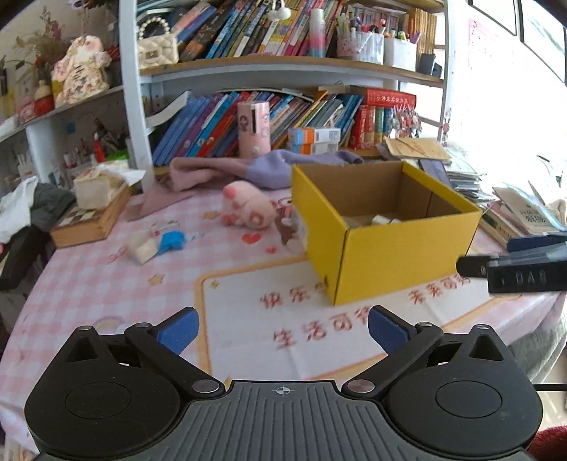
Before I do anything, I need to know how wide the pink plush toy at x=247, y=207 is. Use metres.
0.096

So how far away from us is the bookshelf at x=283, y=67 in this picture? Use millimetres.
635

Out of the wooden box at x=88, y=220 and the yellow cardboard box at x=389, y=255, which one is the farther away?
wooden box

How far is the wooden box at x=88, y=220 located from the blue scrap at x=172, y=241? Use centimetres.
21.7

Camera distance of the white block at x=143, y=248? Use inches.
15.5

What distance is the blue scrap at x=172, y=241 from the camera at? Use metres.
0.423

